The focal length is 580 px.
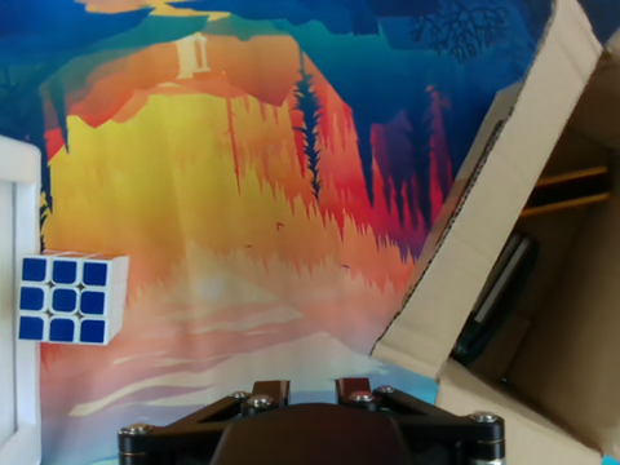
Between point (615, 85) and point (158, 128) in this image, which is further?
point (158, 128)

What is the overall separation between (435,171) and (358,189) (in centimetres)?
6.3

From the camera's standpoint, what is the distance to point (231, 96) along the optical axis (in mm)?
434

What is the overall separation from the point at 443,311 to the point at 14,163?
0.287 m

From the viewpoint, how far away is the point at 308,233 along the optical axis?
17.52 inches

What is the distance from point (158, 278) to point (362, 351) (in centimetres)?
16.6

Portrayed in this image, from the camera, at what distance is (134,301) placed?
0.432m

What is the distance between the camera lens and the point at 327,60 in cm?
44.1

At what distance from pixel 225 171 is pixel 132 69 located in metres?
0.097

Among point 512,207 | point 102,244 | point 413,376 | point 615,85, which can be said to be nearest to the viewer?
point 512,207

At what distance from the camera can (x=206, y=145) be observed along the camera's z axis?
0.433m

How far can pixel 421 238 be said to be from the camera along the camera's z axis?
45.6 centimetres

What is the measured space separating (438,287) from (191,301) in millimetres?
212

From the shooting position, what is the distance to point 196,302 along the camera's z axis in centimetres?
43.7

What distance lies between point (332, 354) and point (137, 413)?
152 mm

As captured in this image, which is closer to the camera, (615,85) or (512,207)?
(512,207)

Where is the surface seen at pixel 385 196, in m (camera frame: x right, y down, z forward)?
(0.058, -0.027, 0.451)

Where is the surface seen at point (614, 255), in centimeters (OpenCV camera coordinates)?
(21.0, 1.6, 40.2)

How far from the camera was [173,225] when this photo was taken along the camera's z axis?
0.433 metres

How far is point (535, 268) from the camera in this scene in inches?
17.98

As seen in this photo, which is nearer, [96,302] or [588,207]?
[96,302]

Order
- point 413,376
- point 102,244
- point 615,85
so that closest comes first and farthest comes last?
point 615,85
point 102,244
point 413,376

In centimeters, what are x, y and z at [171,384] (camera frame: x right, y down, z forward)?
(-10.4, 11.4, 43.8)
